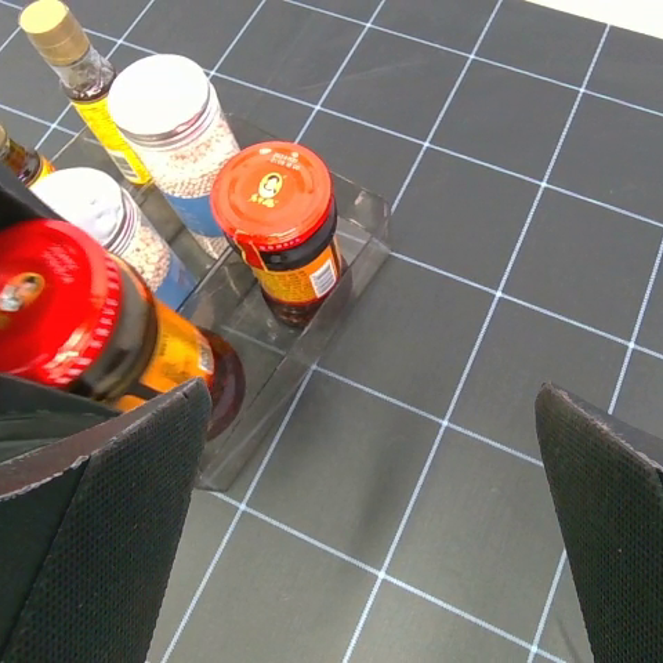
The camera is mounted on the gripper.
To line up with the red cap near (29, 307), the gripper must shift left.
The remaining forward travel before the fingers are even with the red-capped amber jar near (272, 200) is 0.15 m.
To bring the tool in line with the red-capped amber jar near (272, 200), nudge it left.
